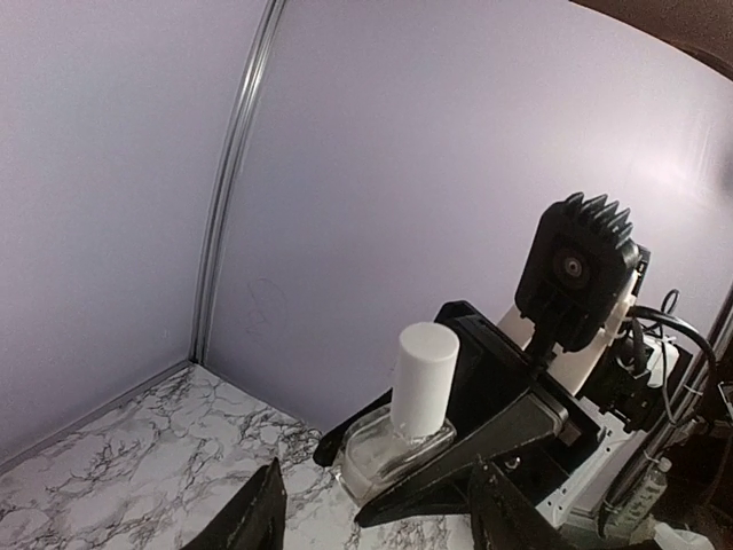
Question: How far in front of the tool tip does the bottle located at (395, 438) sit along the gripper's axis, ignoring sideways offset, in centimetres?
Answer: About 1.7cm along the axis.

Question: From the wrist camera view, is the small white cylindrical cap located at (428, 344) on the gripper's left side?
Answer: no

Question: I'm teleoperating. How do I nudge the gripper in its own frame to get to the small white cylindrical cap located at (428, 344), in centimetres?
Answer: It's 1.3cm to the right, 3.3cm up and 1.9cm forward.

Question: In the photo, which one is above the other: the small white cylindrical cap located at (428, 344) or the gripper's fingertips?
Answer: In the photo, the small white cylindrical cap located at (428, 344) is above the gripper's fingertips.

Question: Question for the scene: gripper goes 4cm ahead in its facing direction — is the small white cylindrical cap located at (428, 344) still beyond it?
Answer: no

